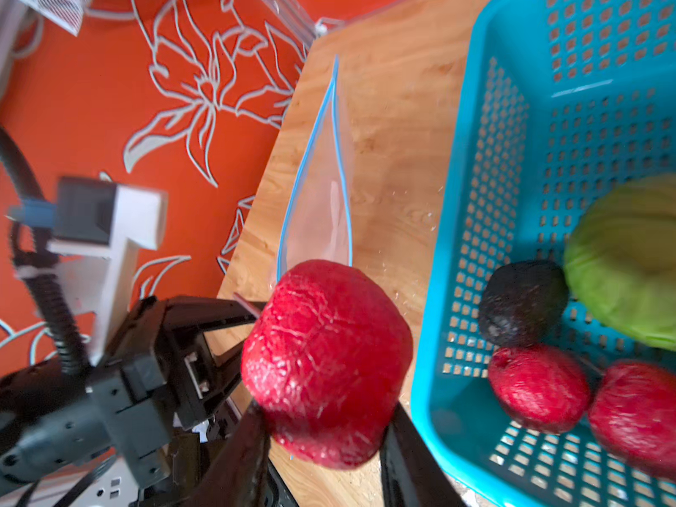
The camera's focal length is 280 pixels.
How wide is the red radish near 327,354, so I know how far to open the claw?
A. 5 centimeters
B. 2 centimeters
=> A.
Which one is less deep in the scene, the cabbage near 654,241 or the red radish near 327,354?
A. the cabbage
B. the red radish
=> B.
